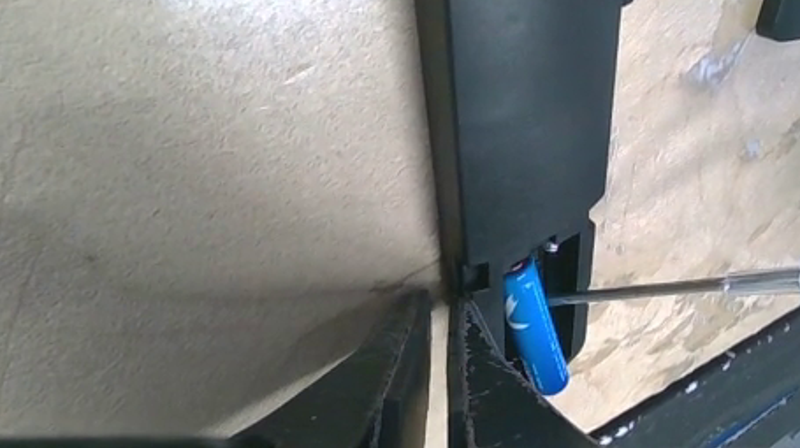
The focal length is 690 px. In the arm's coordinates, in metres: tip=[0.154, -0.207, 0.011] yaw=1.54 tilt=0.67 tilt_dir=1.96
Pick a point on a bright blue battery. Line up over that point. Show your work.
Bright blue battery: at (528, 313)
Where the gripper would land: (437, 310)
Offset right in the image ≈ 0.016 m
Offset up in the image ≈ -0.002 m
Image right, in the arm's axes = (cos(yaw), sin(yaw)) = (cos(1.54), sin(1.54)) = (0.031, 1.000)
Image up, in the arm's axes = (-sin(yaw), cos(yaw)) = (-1.000, 0.031)
Move = offset right × image right + offset up × image up = 0.016 × (0.031, 1.000) + (-0.002) × (-1.000, 0.031) = (0.002, 0.016) m
Goal = tip + move = (0.154, -0.207) + (0.002, 0.016) = (0.156, -0.191) m
Length of the move = √(0.002² + 0.016²) = 0.016 m
Already lined up (within 0.02 m)? 0.016 < 0.02, so yes
